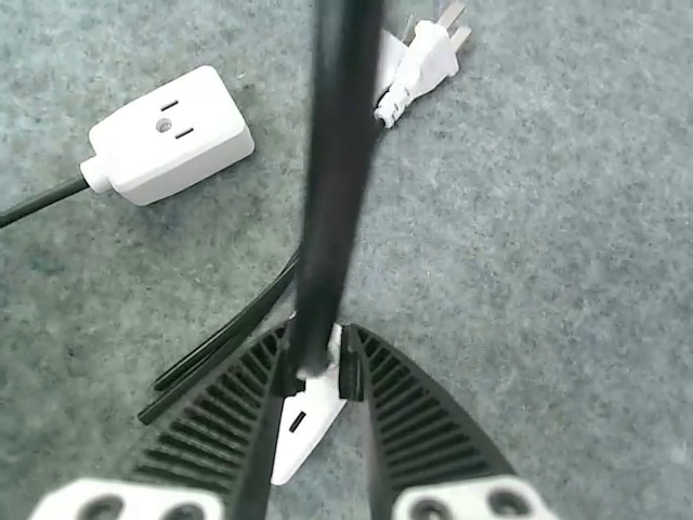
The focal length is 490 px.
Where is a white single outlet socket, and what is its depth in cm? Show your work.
Location: (168, 135)
Edge pixels: (87, 182), (236, 105)
Span in the image = √((236 − 87)² + (182 − 105)²) = 168 px
Real span ≈ 5.5 cm
Distance from the camera = focal length × real span / span in the image = 490 × 5.5 / 168 = 16.0 cm
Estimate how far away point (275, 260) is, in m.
0.176
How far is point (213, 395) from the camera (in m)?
0.099
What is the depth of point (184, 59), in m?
0.193
